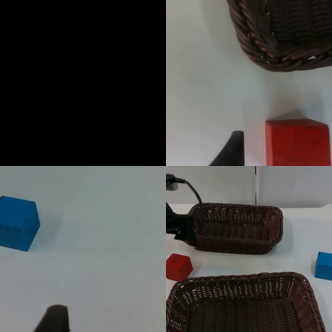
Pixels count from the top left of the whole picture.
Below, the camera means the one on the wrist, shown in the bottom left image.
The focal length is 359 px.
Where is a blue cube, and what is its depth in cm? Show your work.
Pixel: (13, 222)
Edge pixels: (7, 247), (18, 198)
Apparent span = √((18 - 7)² + (247 - 198)²) = 50 px
Actual span ≈ 6.6 cm
Distance = focal length × actual span / apparent span = 359 × 6.6 / 50 = 47.4 cm
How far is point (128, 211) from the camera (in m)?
0.52
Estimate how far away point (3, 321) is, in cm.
41.6
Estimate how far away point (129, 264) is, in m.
0.46
